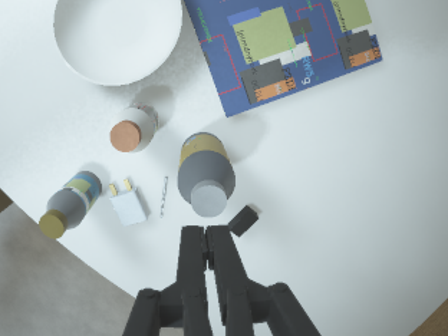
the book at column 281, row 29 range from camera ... 34 centimetres
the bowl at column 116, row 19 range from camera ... 32 centimetres
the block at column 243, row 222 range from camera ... 41 centimetres
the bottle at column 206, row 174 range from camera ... 27 centimetres
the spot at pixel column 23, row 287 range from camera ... 53 centimetres
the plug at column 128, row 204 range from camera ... 39 centimetres
